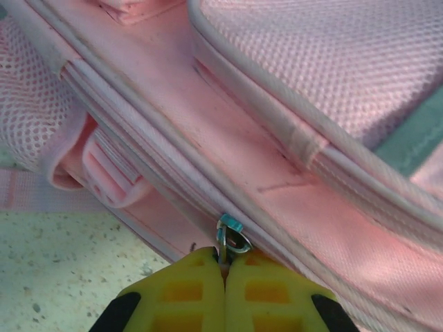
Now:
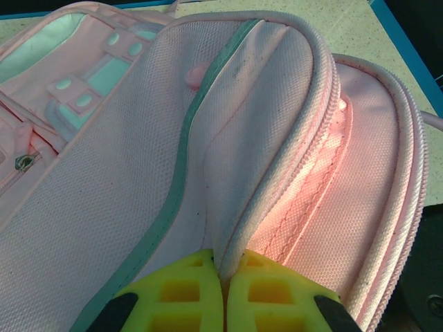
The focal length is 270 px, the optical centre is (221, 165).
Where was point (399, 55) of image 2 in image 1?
out of view
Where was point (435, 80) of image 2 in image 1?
out of view
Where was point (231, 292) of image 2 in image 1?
on the gripper
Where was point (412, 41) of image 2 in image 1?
out of view
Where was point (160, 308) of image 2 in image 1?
on the gripper
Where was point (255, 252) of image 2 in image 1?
moved
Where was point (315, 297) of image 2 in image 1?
on the gripper
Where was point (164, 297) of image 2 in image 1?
on the gripper
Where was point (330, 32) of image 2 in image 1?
out of view
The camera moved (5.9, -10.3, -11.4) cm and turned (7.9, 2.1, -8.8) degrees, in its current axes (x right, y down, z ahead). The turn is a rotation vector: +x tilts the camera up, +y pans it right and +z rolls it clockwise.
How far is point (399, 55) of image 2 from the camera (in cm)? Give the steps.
Same point in image 1: out of view, so can't triangulate
Depth ≈ 54.1 cm
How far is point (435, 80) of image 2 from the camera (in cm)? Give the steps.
Same point in image 1: out of view, so can't triangulate
Depth ≈ 55.3 cm
